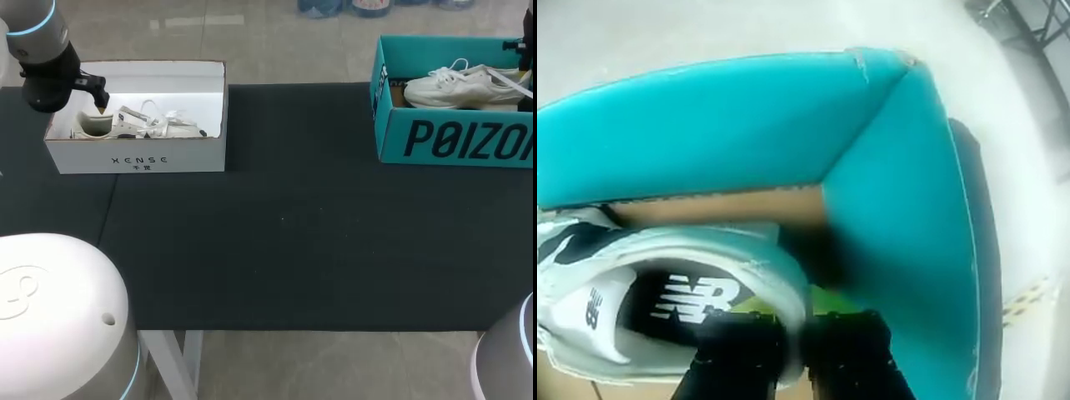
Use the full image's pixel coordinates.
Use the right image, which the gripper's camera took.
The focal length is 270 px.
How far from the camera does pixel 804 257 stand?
0.20m

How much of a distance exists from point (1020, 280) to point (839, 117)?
116.2cm

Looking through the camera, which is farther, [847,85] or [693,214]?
[693,214]

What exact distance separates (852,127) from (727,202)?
0.12 m

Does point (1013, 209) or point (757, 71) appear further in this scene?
point (1013, 209)

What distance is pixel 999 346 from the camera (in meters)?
0.22

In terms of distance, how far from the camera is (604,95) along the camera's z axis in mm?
61

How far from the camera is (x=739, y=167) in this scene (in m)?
0.13

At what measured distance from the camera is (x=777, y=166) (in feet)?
0.45

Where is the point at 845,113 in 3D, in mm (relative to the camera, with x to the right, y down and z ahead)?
(15, -32, 94)

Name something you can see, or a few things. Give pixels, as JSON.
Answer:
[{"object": "teal shoebox", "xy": [718, 128]}, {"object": "white sneaker", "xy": [593, 317]}]

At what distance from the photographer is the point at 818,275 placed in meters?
0.20

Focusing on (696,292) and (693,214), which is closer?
(696,292)

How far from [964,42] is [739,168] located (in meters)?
1.76

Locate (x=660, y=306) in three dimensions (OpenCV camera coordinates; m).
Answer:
(-0.076, 0.058, 0.121)

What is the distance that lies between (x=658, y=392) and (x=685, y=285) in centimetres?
14.5

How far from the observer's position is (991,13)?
139.3 centimetres

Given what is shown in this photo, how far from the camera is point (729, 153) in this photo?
113mm
